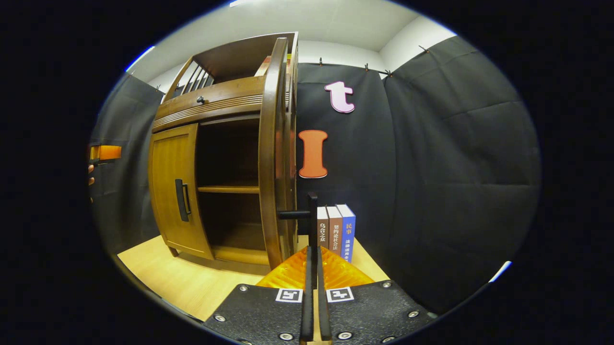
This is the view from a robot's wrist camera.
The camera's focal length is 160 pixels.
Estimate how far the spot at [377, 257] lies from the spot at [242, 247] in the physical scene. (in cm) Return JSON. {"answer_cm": 95.3}
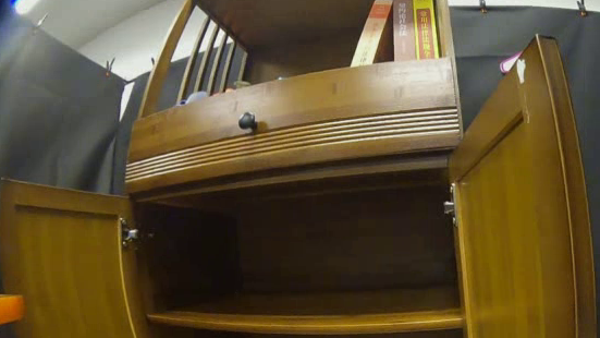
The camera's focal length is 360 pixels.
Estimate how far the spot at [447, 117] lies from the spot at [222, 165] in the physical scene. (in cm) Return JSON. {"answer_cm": 32.0}
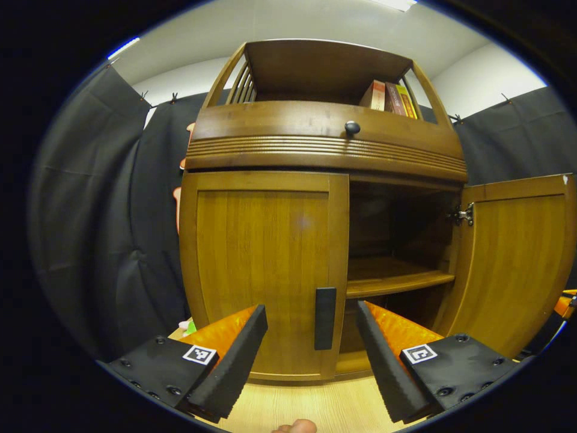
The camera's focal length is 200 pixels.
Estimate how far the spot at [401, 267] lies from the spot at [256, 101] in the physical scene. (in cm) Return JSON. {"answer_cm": 87.8}
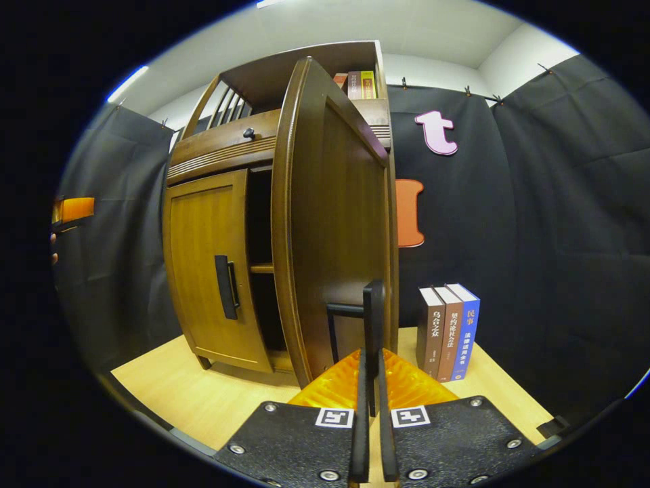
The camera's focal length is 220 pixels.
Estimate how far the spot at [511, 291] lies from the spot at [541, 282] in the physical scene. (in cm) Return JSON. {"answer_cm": 18.3}
